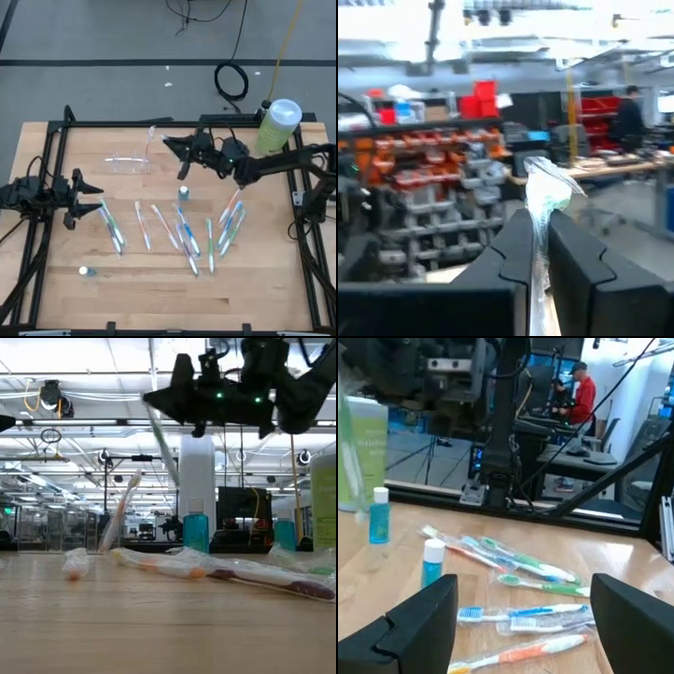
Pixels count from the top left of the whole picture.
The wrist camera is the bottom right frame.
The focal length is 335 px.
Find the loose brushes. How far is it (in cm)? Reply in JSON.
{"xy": [521, 616], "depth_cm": 40.6}
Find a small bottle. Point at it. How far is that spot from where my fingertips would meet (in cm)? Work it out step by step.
Where the fingertips would meet: pixel (523, 584), depth: about 11.0 cm
Small bottle: pixel (378, 516), depth: about 53.1 cm
Ahead = object depth - fingertip depth = 53.1 - 11.0 = 42.1 cm
Right of the fingertips: about -19.1 cm
Down from the fingertips: about -3.5 cm
Total distance = sqrt(ahead^2 + right^2 + down^2) = sqrt(42.1^2 + (-19.1)^2 + (-3.5)^2) = 46.4 cm
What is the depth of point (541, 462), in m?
1.23
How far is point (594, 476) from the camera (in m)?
1.27
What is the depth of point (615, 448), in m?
4.83
